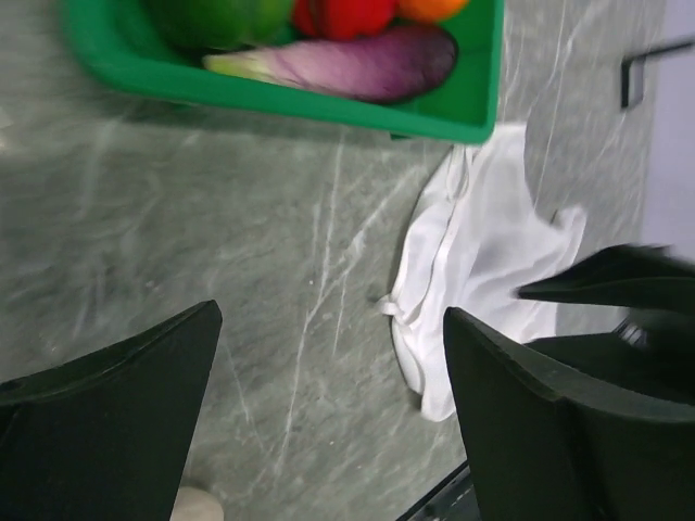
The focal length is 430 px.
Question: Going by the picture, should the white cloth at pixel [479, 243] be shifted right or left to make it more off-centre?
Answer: right

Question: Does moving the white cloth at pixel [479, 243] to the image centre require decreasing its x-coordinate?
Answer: yes

